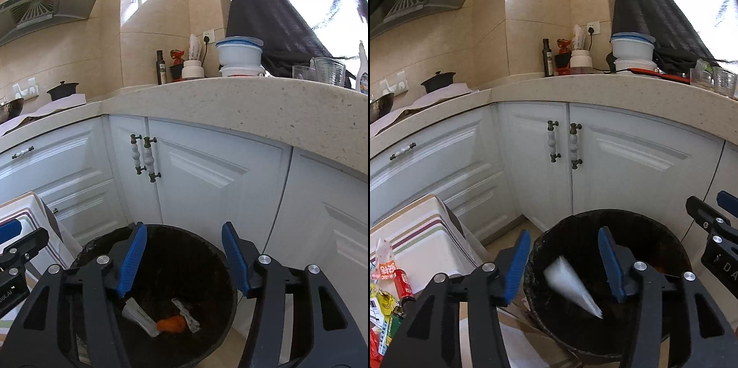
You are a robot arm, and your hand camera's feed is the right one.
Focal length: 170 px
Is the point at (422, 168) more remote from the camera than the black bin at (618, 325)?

yep

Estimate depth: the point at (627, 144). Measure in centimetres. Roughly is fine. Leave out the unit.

32

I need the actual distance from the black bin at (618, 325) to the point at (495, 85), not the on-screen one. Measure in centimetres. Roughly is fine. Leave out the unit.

109

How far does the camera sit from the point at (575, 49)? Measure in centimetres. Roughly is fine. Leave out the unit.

71

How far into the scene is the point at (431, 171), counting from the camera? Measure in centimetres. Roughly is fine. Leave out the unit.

55

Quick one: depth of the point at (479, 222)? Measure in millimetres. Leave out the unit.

803

